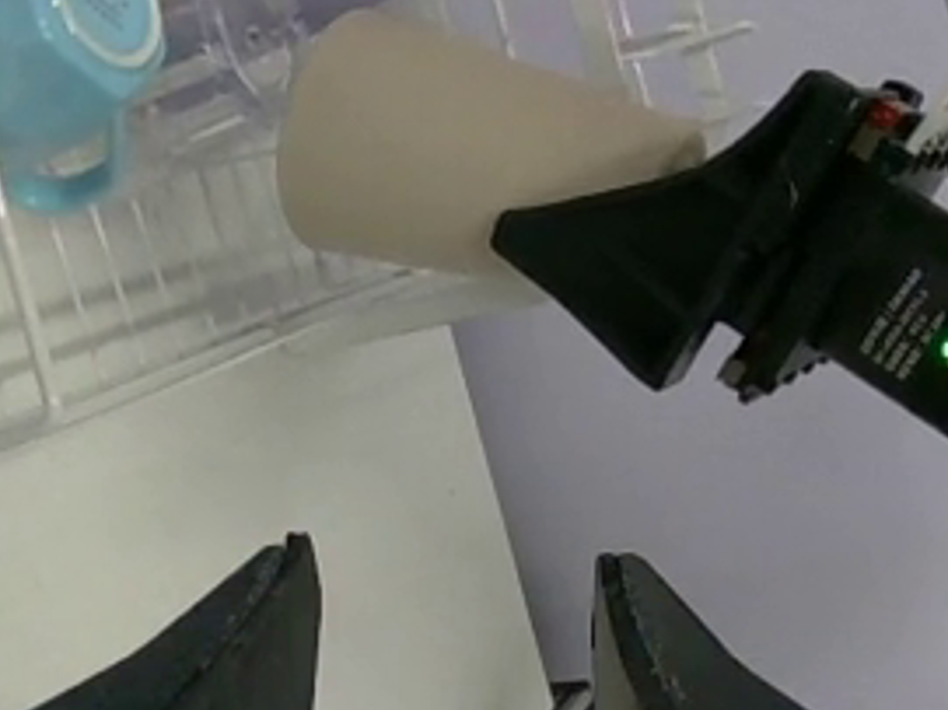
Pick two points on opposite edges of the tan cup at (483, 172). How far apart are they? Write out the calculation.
Actual size ~ 7.2 cm
Opposite edges: (456, 272), (514, 60)
Size in pixels = sqrt((514 - 456)**2 + (272 - 60)**2) = 220 px
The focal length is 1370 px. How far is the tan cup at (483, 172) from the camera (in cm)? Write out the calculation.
Distance = focal length * actual size / size in pixels = 1370 * 7.2 / 220 = 44.8 cm
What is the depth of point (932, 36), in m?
0.790
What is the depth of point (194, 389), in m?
0.650
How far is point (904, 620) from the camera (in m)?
0.882
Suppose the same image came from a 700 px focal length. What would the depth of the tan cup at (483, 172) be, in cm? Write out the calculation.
Distance = focal length * actual size / size in pixels = 700 * 7.2 / 220 = 22.9 cm
